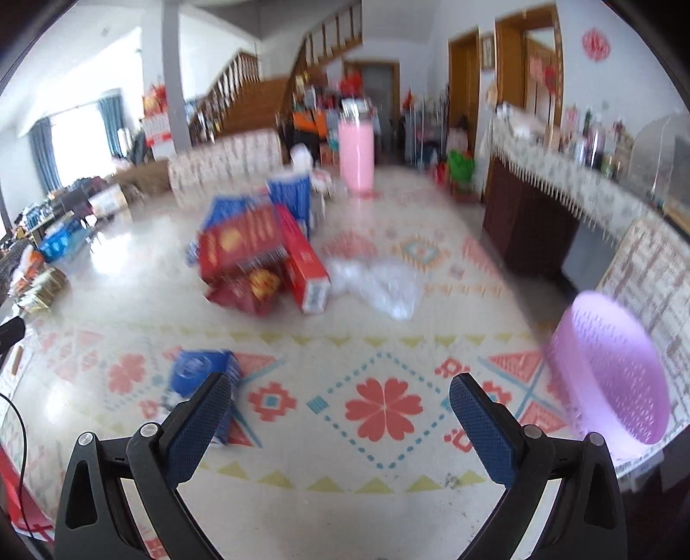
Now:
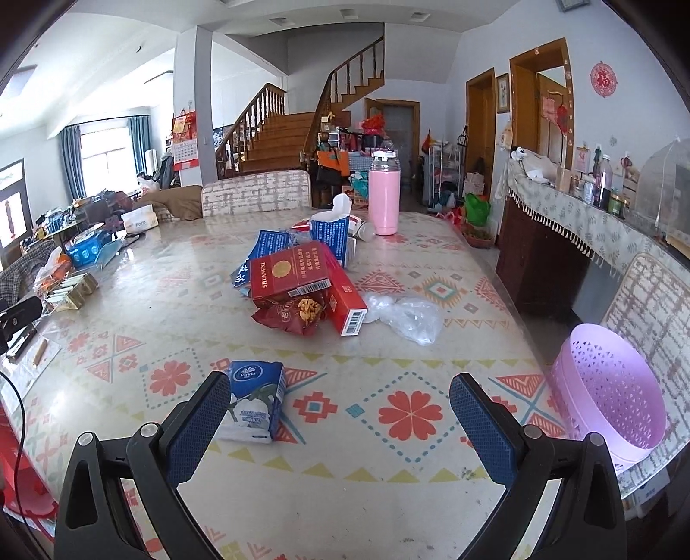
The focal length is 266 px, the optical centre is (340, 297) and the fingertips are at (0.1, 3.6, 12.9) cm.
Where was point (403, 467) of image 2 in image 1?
[374, 475]
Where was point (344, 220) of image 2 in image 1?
[306, 180]
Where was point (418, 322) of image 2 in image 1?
[393, 292]
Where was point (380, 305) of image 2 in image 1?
[348, 274]
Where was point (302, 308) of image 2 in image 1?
[255, 283]
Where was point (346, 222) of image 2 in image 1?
[308, 182]
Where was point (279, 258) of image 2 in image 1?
[229, 227]
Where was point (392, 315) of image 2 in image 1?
[362, 285]
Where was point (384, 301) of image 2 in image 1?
[353, 269]
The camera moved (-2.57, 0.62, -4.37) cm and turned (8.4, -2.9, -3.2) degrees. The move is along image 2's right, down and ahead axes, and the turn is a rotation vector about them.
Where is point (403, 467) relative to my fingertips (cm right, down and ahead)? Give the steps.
In image 1: (374, 475)
Lens distortion: large, but it mostly cancels out here
Corrected for the turn = (374, 475) rotated by (-8.4, 2.9, 3.2) degrees = (380, 542)
Shift in y = 542 - 467 = 75 px
Pixels from centre = 542 - 297 = 245 px
Depth = (focal length · move down - pixels from centre · move ahead) / shift = (266 · 0.62 - 245 · (-4.37)) / 75 = (164.92 - (-1070.65)) / 75 = 1235.57 / 75 = 16.5 cm
Right of the camera ≈ 4.7 cm
Down from the camera ≈ 12.8 cm
Offset = (right, down, depth) - fingertips = (4.7, 12.8, 16.5) - (0.1, 3.6, 12.9) = (4.6, 9.2, 3.6) cm
Would the fingertips close on that exact spot? no
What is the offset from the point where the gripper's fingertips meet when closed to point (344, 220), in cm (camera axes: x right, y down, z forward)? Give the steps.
In image 1: (306, 180)
Lens distortion: too large to triangulate
Depth ≈ 34.9 cm
Right of the camera ≈ 0.6 cm
Down from the camera ≈ -10.4 cm
Offset = (right, down, depth) - fingertips = (0.6, -10.4, 34.9) - (0.1, 3.6, 12.9) = (0.5, -14.0, 22.0) cm
Would the fingertips close on that exact spot? no
